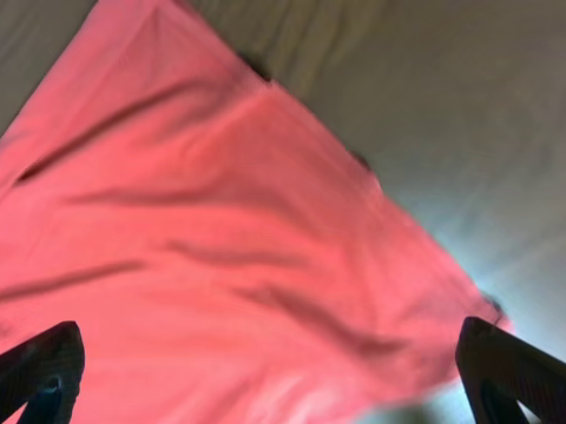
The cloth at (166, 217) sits two hundred sixty-six millimetres from the gripper's fingertips.
